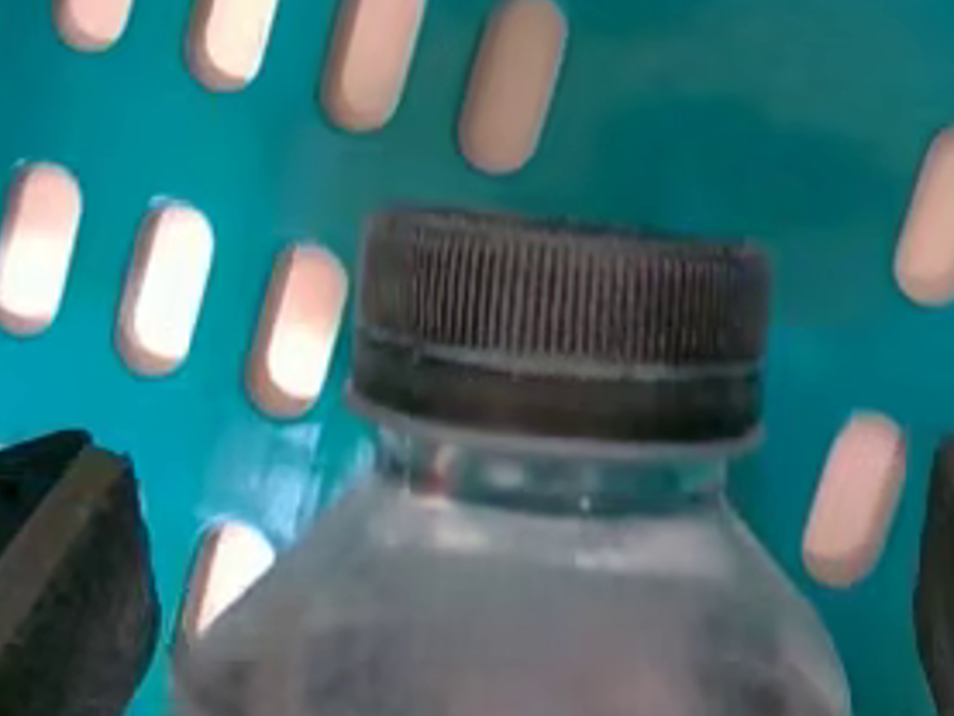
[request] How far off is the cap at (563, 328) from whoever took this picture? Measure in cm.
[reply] I'd say 11.2 cm.
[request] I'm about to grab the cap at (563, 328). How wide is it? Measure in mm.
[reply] Probably around 18 mm.
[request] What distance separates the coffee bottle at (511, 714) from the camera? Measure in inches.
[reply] It's about 4.3 in away.
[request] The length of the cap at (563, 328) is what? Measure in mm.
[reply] Looks like 37 mm.
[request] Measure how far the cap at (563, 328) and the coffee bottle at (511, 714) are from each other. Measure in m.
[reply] Around 0.032 m, point to point.
